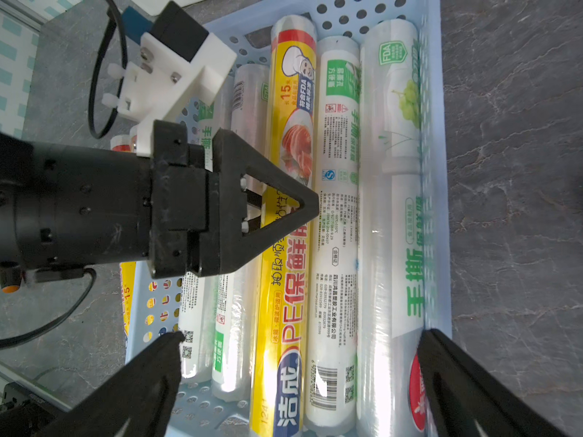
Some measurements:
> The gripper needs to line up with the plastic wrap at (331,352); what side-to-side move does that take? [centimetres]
2.4 centimetres to the right.
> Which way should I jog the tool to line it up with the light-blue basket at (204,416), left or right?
Left.
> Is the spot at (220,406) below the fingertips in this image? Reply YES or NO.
YES.
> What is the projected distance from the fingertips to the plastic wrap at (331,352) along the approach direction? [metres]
0.060 metres.
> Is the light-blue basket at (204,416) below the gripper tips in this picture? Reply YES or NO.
YES.
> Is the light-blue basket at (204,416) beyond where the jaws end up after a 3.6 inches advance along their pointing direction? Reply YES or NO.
NO.
